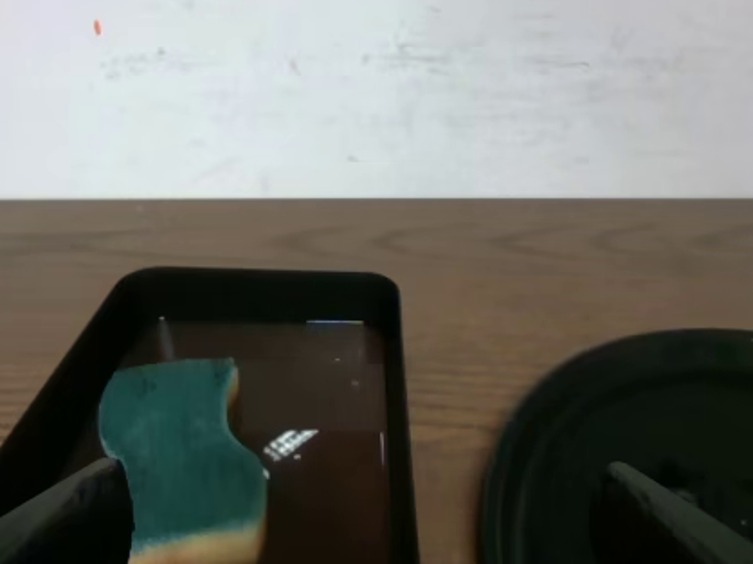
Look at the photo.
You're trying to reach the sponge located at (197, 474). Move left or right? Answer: Left
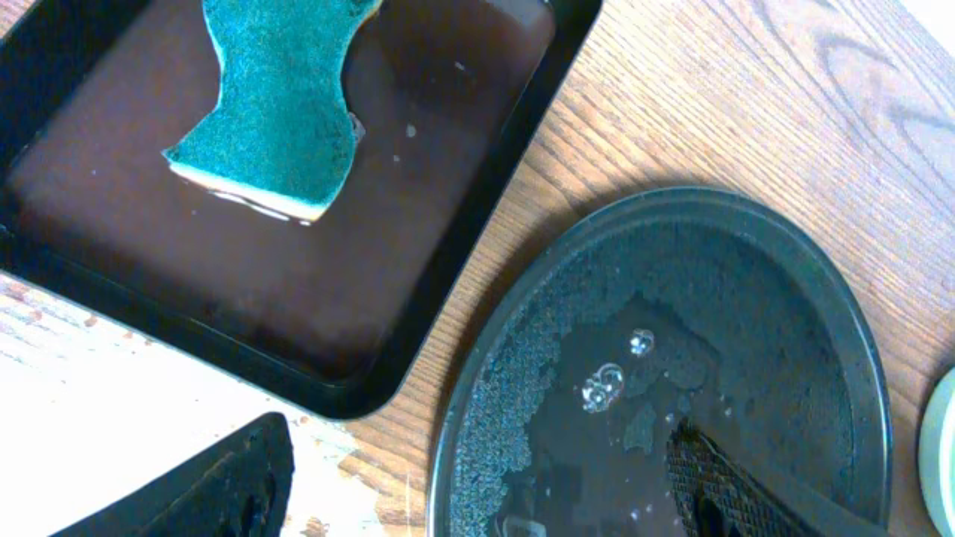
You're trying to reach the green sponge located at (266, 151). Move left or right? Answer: Left
